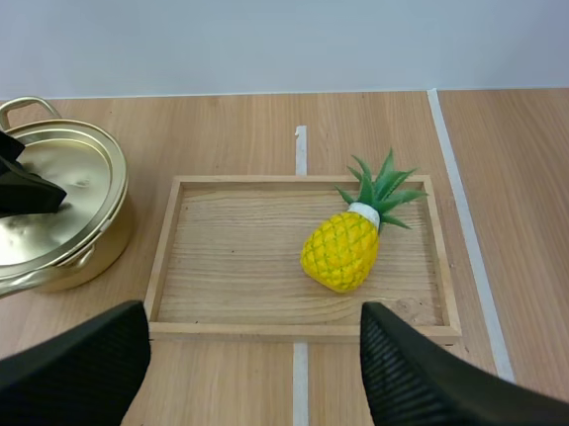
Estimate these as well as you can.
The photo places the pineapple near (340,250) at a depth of 298 mm.
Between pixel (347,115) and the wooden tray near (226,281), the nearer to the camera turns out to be the wooden tray near (226,281).
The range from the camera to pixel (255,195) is 398 mm.
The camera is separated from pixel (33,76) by 483 mm.
